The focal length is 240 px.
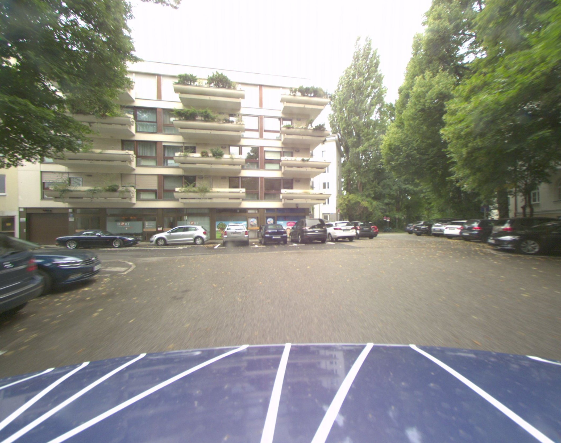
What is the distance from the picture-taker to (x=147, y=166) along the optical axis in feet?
68.3

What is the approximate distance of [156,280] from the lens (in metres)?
7.16

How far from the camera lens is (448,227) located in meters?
17.5

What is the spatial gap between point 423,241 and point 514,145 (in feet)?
32.1

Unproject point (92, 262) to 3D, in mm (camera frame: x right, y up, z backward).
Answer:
(-4986, -1082, -6659)

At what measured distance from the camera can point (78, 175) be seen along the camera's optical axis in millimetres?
19414

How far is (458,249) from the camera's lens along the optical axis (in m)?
12.0

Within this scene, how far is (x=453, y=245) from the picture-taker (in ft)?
44.6

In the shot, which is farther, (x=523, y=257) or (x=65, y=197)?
(x=65, y=197)

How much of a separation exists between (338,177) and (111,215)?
35044 mm

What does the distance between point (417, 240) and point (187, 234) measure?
16942 mm

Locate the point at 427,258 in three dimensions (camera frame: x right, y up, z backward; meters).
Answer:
(5.87, -1.47, -9.42)

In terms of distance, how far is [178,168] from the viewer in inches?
805

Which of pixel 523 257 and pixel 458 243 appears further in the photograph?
pixel 458 243

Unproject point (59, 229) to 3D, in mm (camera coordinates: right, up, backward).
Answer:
(-16986, -660, -19350)

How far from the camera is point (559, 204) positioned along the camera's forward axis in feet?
68.4

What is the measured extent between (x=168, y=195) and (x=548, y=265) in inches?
890

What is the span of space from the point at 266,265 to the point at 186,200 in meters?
13.0

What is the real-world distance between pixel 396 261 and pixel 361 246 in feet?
16.6

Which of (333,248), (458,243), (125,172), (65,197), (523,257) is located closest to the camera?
(523,257)

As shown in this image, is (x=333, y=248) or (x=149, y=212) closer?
(x=333, y=248)

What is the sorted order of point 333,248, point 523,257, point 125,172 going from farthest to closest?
1. point 125,172
2. point 333,248
3. point 523,257

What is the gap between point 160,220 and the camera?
20.3 meters
